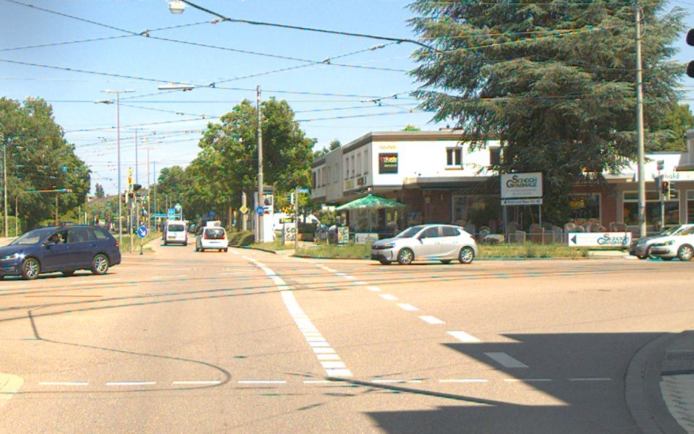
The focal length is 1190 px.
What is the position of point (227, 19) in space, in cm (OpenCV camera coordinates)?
(-245, -386, 2429)

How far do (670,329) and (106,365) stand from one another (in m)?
8.47

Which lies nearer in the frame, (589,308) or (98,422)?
(98,422)

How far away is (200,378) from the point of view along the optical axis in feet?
39.0

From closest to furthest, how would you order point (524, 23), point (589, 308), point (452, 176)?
point (589, 308)
point (524, 23)
point (452, 176)

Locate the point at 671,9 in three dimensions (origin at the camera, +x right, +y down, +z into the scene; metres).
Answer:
(16.84, -10.33, 64.33)

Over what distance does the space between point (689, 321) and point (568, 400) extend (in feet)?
28.0

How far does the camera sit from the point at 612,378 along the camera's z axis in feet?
39.9

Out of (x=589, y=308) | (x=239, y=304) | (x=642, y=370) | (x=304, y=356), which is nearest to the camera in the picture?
(x=642, y=370)

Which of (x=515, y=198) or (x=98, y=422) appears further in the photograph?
(x=515, y=198)

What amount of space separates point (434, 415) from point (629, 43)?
53.2 metres

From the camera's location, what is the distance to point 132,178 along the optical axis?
213 ft

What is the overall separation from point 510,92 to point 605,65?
5397 millimetres

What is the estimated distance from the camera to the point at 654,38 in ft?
198

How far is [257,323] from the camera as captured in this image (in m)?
18.5

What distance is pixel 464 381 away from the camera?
38.8 ft

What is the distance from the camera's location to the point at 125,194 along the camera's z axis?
6463 cm

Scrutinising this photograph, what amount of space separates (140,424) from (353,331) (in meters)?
8.13

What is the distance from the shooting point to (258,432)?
893 centimetres

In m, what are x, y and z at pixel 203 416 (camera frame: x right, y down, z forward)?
(-1.16, 1.55, 9.63)

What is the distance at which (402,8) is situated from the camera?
220 ft

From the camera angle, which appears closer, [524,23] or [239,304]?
[239,304]

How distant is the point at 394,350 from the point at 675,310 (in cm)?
790
